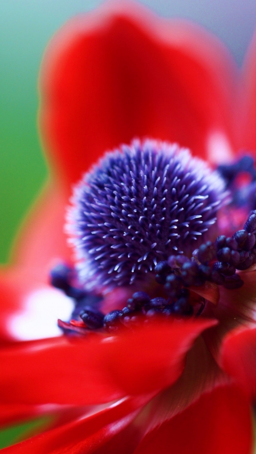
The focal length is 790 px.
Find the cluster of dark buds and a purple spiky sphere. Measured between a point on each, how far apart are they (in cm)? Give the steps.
Cluster of dark buds: pixel (138, 311), depth ~ 6.0 cm
Purple spiky sphere: pixel (142, 211), depth ~ 6.2 cm
Difference in the image plane ~ 0.8 cm
Depth difference = 6.2 - 6.0 = 0.2 cm
Straight-line distance = sqrt(difference in the image plane**2 + depth difference**2) = sqrt(0.8**2 + 0.2**2) = 0.8 cm
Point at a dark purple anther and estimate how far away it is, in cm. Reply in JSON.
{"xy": [60, 277], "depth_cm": 7.3}
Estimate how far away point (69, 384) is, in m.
0.05
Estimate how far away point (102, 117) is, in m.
0.09
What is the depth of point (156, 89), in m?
0.09
